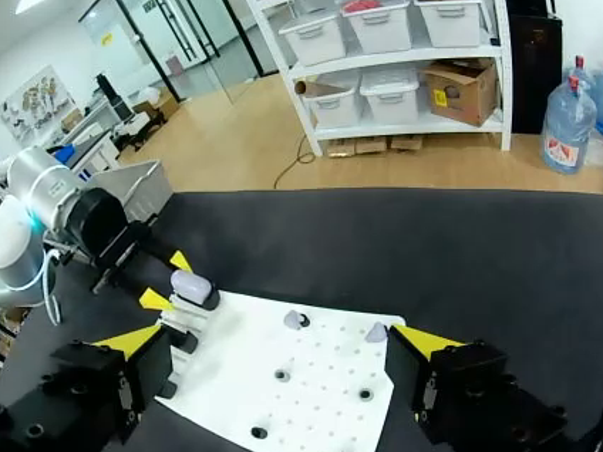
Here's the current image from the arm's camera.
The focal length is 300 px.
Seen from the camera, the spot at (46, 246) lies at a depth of 0.32 meters.
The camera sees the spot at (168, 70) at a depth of 3.56 meters.
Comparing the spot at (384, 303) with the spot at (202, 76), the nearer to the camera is the spot at (384, 303).
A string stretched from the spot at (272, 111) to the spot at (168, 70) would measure 2.27 meters.
